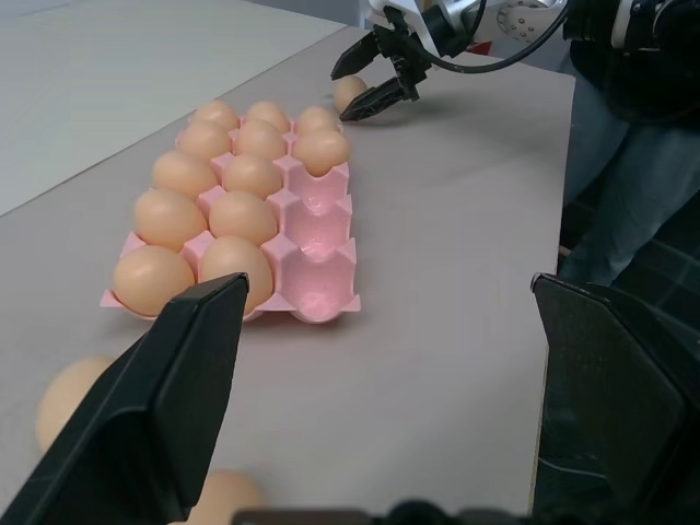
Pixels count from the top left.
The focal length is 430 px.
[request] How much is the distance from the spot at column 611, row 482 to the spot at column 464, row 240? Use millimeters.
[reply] I get 264 mm.
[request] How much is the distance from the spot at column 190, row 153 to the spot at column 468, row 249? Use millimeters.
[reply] I get 220 mm.
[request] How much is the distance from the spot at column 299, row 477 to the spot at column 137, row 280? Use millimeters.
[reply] I get 126 mm.
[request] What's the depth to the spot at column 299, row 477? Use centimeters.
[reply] The camera is 19.3 cm from the spot at column 299, row 477.
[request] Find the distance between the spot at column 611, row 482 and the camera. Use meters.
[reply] The camera is 0.075 m from the spot at column 611, row 482.
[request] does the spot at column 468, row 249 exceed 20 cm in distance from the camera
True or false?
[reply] True
